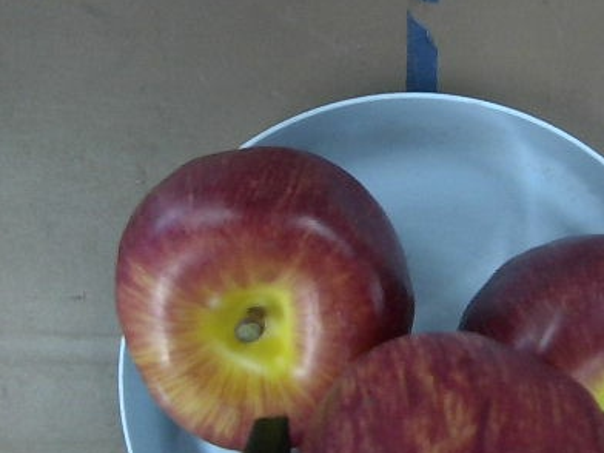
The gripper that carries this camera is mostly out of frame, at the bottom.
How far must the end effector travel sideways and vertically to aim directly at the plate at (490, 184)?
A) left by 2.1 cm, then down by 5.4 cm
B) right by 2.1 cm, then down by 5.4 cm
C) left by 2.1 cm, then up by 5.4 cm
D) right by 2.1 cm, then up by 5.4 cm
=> D
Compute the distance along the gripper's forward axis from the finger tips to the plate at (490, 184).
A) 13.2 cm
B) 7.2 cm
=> B
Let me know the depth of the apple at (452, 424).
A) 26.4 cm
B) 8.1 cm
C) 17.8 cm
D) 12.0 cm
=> D
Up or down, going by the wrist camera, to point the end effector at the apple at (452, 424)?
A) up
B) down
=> A
